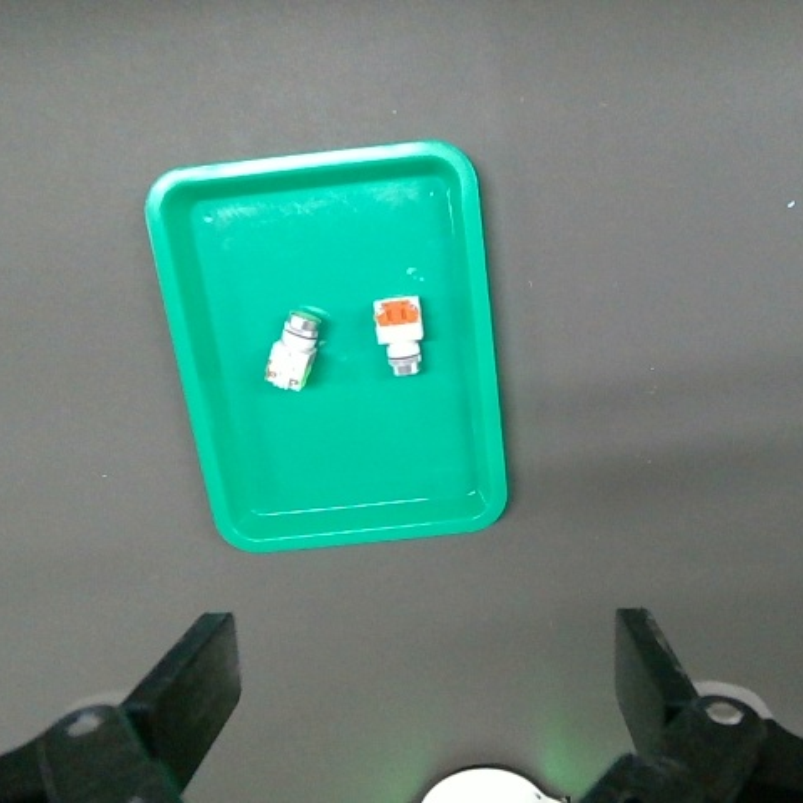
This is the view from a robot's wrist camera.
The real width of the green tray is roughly 261 millimeters.
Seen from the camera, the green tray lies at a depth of 593 millimeters.
